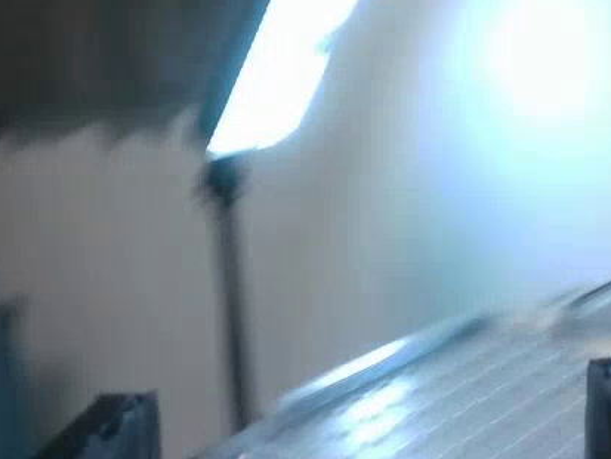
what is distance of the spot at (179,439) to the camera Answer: Roughly 6.8 ft.
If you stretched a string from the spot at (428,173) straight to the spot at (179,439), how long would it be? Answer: Roughly 3.2 ft.
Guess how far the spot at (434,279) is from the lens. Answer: Roughly 4.8 ft.
